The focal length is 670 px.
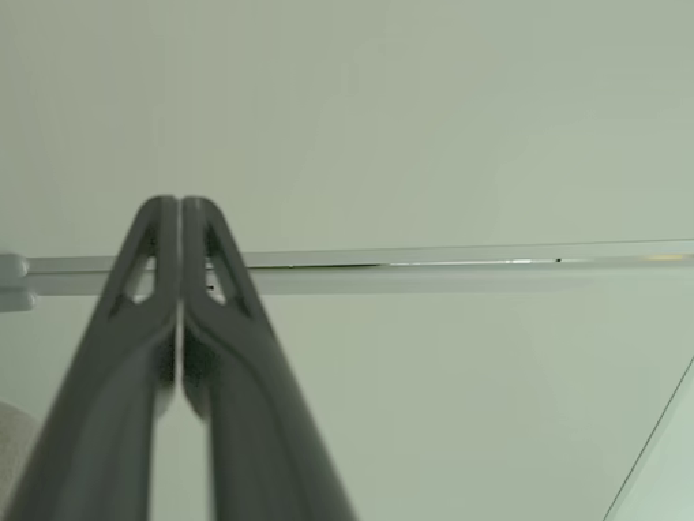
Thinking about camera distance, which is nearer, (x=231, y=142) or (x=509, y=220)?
(x=231, y=142)

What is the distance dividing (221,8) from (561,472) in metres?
1.043

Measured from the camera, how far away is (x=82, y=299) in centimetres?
92.6

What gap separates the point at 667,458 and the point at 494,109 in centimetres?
82.9

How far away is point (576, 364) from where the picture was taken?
1162mm

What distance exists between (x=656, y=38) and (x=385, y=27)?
28.4 cm

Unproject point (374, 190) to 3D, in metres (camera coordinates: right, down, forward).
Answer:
(0.034, -0.088, 0.873)

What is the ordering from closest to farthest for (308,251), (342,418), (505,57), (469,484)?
1. (505,57)
2. (308,251)
3. (342,418)
4. (469,484)

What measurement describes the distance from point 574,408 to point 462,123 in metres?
0.605

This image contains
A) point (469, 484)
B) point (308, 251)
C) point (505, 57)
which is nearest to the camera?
point (505, 57)

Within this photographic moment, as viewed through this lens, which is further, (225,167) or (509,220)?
(509,220)

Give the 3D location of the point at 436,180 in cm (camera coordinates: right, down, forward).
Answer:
(10.8, -9.9, 87.8)

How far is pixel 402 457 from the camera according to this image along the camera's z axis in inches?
50.15

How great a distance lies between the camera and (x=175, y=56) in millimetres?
707

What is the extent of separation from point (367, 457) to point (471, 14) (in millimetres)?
804

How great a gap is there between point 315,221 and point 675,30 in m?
0.437

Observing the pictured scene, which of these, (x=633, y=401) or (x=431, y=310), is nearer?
(x=431, y=310)

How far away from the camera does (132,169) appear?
797 mm

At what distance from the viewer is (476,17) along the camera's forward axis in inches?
29.03

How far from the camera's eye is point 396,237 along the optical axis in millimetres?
932

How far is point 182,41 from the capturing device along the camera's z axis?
27.45 inches

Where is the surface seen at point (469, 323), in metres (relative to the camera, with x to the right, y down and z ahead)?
(0.170, 0.089, 1.068)

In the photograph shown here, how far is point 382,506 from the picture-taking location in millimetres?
1375
